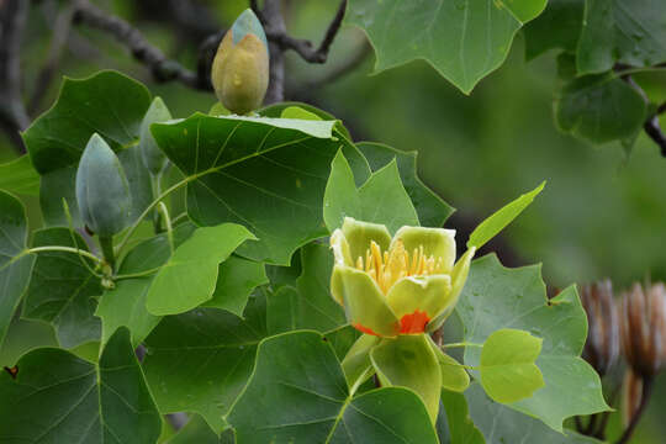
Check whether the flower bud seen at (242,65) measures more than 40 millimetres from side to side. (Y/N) N
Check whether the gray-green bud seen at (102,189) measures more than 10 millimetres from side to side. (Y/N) Y
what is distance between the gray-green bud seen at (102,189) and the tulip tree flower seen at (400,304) around 134 millimetres
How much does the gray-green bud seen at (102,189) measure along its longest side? around 42 millimetres
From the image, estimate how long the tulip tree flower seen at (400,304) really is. around 76 millimetres
